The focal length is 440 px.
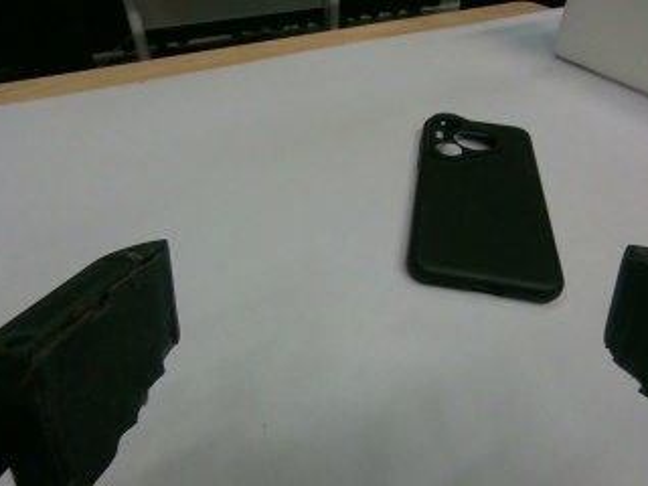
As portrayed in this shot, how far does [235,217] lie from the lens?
25.3cm

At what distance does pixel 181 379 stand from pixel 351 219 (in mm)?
124

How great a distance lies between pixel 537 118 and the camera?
345mm

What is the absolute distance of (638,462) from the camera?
0.511ft

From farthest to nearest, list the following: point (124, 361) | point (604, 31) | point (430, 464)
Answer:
point (604, 31) > point (430, 464) > point (124, 361)

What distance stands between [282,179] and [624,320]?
22.4 cm

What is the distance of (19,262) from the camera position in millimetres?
226

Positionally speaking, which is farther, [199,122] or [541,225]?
[199,122]

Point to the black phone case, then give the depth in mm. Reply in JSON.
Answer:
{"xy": [482, 207], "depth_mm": 247}

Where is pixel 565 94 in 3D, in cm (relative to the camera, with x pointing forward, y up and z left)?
(37.9, 13.3, -21.6)

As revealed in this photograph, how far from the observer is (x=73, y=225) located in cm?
24.7

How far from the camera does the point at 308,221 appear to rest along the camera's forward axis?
0.828 ft

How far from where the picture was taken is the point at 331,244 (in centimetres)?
23.9

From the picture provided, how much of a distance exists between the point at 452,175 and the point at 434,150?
0.026 m

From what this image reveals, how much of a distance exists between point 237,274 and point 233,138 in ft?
0.430

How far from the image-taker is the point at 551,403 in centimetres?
17.3

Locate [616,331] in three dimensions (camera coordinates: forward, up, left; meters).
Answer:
(0.083, -0.017, -0.058)

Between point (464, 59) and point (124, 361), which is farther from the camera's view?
point (464, 59)
